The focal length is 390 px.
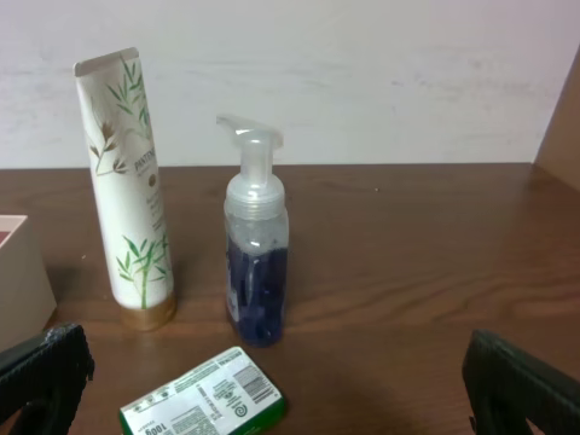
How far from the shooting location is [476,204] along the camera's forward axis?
0.551m

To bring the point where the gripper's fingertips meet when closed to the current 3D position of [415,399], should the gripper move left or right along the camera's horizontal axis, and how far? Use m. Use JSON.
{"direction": "right", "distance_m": 0.093}

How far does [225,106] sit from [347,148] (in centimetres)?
20.1

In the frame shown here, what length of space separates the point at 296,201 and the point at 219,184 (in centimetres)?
11.6

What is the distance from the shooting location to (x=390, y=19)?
1.759 feet

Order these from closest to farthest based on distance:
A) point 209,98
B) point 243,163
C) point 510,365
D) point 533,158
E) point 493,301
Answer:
1. point 510,365
2. point 243,163
3. point 493,301
4. point 209,98
5. point 533,158

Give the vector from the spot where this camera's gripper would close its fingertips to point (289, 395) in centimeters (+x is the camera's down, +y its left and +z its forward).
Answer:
(9.1, -0.4, 18.1)

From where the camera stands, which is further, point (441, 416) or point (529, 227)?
point (529, 227)

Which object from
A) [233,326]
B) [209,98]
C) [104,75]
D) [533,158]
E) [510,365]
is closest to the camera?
[510,365]

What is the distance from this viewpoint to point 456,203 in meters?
0.551

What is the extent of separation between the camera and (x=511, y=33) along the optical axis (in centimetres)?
57.2

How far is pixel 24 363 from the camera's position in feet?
0.237

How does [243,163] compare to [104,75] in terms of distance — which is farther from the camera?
[243,163]

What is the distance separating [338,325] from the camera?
33.8cm

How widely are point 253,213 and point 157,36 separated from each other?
0.359m

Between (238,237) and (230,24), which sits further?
(230,24)

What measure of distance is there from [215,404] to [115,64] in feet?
0.716

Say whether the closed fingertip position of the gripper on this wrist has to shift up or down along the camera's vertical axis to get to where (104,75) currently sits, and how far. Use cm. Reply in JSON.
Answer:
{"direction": "up", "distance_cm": 11.9}

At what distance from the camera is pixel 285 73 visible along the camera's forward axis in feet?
1.804

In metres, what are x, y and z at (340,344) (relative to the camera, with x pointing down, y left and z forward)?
(0.103, -0.040, 0.319)

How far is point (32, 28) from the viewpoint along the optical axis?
468 millimetres

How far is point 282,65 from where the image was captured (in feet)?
1.782

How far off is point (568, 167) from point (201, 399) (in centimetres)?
65.1

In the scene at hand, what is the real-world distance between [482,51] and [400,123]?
150 mm

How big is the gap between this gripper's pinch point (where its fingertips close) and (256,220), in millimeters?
175

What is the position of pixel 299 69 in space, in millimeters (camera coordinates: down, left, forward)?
(-208, -12, 550)

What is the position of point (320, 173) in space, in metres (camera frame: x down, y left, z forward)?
(-0.069, -0.047, 0.612)
